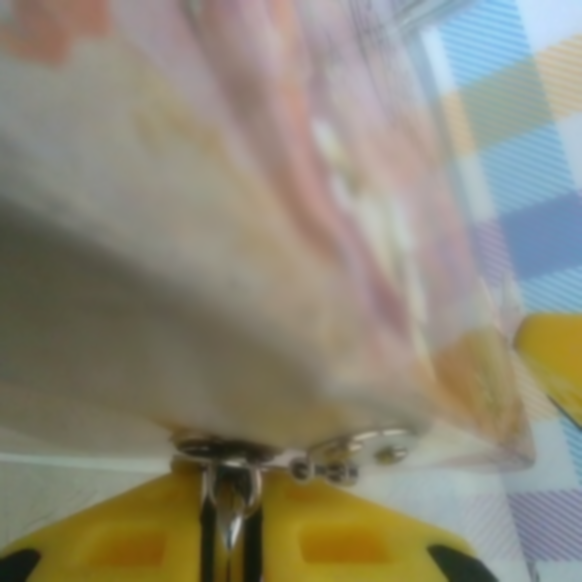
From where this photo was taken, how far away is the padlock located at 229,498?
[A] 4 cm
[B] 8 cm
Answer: B
